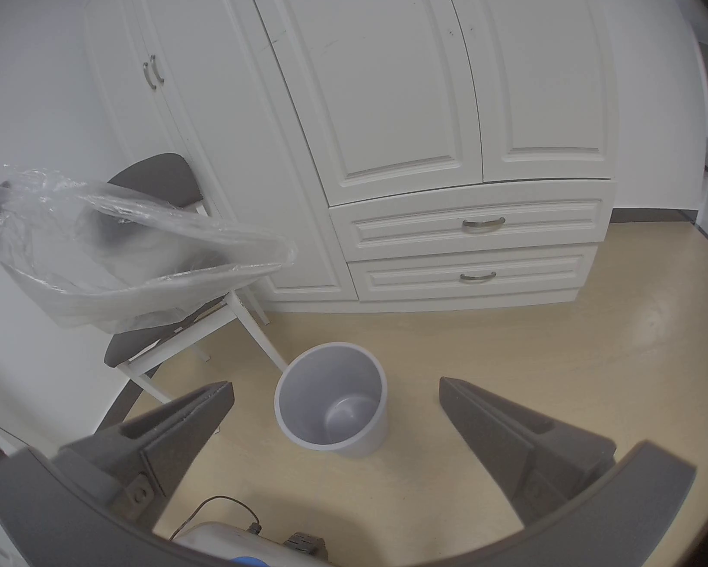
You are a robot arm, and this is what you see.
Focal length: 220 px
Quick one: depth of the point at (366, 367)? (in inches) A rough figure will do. About 19 in.
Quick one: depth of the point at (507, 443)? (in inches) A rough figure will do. About 2 in.
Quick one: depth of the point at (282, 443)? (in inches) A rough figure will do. About 21 in.
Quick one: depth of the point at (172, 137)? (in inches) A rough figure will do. About 19 in.
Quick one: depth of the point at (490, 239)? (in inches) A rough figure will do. About 21 in.
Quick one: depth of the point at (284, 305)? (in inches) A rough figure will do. About 37 in.
